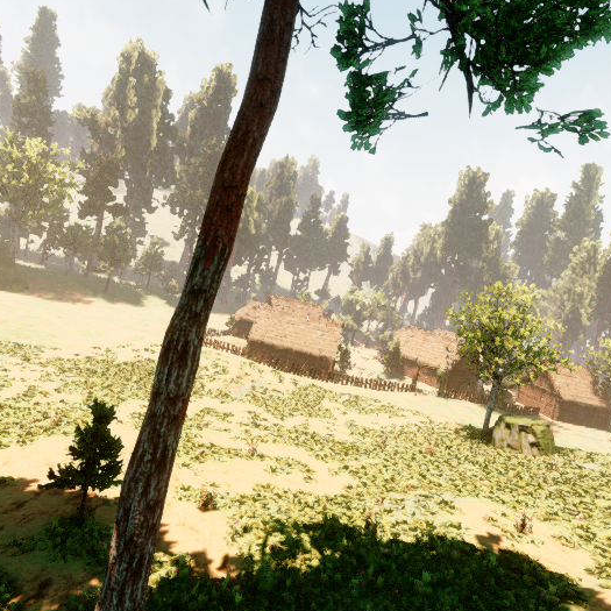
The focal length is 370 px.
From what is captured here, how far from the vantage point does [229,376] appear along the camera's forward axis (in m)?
33.2

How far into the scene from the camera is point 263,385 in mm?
33886

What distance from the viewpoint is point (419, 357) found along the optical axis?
199ft

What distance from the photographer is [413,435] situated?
28.4 m

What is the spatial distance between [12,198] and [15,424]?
57191mm

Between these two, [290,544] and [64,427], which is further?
[64,427]

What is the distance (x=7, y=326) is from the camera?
116 ft

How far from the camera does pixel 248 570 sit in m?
10.3

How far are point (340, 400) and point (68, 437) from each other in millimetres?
23605

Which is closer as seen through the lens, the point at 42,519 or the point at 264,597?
the point at 264,597

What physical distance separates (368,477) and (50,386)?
1968cm

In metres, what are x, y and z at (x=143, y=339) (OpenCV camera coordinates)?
(-16.85, 3.46, 38.11)

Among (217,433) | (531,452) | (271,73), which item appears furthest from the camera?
(531,452)

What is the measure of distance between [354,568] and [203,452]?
33.5 ft

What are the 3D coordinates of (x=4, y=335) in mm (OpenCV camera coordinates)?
(-26935, 2673, 32249)

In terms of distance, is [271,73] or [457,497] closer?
[271,73]

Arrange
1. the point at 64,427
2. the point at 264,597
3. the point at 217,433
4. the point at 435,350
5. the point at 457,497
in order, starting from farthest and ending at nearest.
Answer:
the point at 435,350, the point at 217,433, the point at 64,427, the point at 457,497, the point at 264,597

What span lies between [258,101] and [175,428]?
217 inches

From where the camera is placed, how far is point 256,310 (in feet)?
209

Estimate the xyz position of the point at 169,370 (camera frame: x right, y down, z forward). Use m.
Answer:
(-2.24, 1.06, 6.05)

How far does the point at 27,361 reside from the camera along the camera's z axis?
27092 mm

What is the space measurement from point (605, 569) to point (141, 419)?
20.6 meters

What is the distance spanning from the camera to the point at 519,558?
11512 millimetres
